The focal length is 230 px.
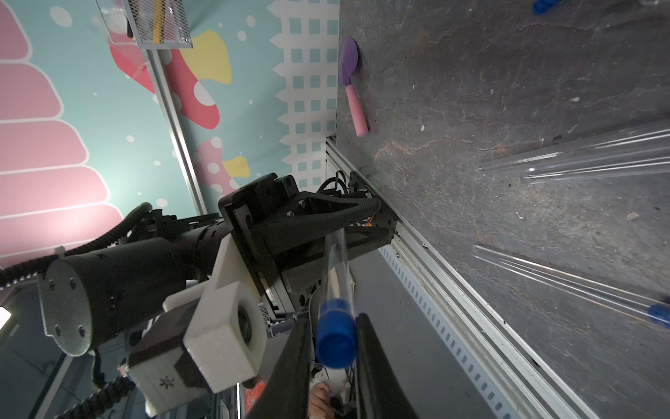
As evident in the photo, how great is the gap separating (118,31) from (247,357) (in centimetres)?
66.2

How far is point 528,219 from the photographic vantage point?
9.18 inches

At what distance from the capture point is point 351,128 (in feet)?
1.905

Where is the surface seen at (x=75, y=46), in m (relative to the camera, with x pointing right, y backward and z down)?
(-0.520, -0.478, -0.299)

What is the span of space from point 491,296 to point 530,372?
0.251 ft

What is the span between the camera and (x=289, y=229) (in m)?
0.163

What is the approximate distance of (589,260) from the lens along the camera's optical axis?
0.638ft

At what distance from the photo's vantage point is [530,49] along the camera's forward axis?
0.683 ft

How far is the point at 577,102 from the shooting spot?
0.185 metres

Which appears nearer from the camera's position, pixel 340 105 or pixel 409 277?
pixel 409 277

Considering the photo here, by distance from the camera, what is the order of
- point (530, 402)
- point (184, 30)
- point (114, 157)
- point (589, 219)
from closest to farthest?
point (589, 219) < point (530, 402) < point (184, 30) < point (114, 157)

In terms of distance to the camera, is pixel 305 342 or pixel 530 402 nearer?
pixel 305 342

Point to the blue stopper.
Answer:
(335,340)

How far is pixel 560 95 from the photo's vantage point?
0.638 feet

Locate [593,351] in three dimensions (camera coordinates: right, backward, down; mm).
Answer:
(227, -202, 119)

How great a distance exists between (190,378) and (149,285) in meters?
0.093

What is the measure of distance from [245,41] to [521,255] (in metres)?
0.670

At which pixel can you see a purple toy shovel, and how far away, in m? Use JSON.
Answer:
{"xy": [350, 58], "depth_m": 0.495}

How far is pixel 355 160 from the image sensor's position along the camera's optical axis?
1.938ft
